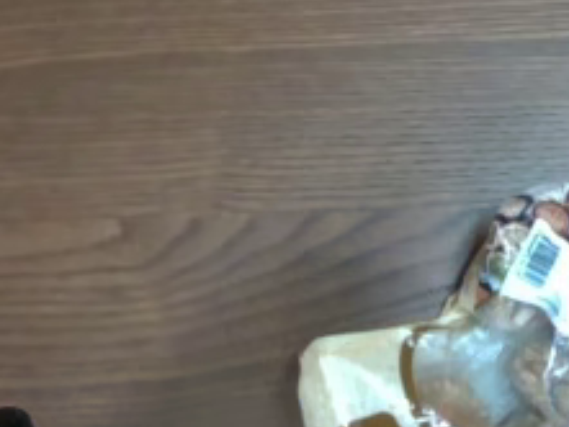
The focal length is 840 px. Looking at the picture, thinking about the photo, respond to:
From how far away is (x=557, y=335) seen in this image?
380 mm

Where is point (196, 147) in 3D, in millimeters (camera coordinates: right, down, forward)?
(-43, -35, 459)

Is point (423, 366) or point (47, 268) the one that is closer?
point (423, 366)

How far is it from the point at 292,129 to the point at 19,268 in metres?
0.154

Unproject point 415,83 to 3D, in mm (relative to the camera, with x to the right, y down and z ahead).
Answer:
(70, -70, 443)

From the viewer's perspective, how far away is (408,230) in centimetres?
43.2

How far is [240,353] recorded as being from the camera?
0.439 metres

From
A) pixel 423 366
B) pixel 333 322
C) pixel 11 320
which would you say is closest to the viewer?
pixel 423 366

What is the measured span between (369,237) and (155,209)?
0.112 metres

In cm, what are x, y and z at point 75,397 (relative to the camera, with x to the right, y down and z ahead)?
(-9.9, 9.0, 45.1)

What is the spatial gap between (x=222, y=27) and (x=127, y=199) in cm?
10.4

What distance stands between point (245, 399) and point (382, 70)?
18.3cm

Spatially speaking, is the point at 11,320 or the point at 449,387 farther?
the point at 11,320

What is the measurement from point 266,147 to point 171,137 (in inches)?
1.99

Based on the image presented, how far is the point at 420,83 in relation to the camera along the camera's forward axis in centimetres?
44.3

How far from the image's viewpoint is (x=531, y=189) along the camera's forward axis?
0.418 m

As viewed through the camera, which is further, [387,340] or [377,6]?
[377,6]

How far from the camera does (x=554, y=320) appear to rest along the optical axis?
0.378 m

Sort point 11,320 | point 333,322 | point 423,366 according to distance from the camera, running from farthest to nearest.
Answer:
point 11,320 > point 333,322 > point 423,366

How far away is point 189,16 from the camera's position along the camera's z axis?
471 millimetres

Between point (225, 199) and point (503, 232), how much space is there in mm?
148

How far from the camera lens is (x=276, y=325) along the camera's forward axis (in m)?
0.438

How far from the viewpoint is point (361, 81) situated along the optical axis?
1.472 feet
